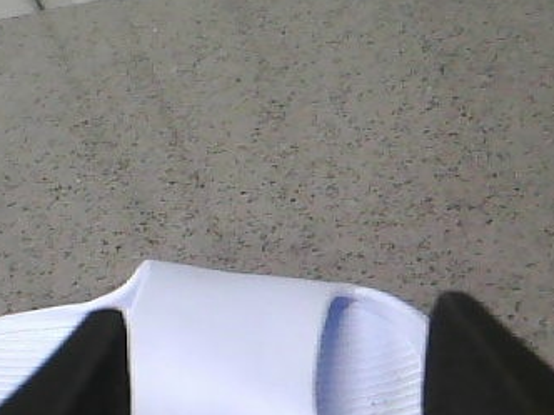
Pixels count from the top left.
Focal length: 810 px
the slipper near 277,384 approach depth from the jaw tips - 14.5 cm
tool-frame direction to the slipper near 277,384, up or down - down
